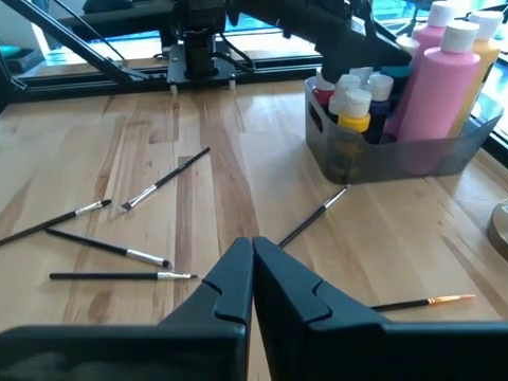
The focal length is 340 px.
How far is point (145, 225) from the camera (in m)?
0.373
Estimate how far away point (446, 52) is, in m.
0.327
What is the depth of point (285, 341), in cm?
7.1
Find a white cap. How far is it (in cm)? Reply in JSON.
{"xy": [460, 33], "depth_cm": 31.5}
